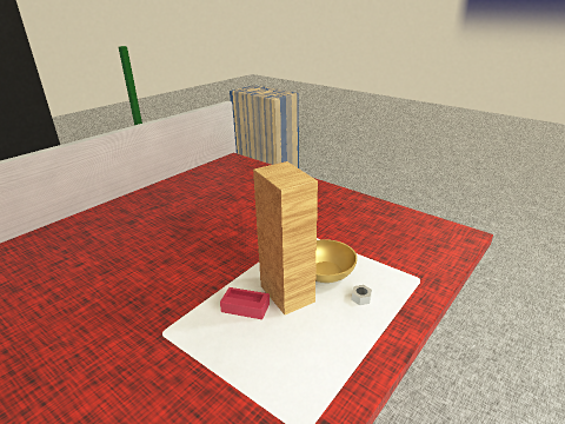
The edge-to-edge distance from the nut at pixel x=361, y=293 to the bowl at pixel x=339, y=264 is 1 inch.
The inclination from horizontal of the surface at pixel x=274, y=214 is 90 deg.
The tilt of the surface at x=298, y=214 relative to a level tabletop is 90 deg.
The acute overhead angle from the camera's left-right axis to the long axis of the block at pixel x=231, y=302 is 16 deg.
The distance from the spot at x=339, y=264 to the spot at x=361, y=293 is 3 inches.
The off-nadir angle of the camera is 61 deg.
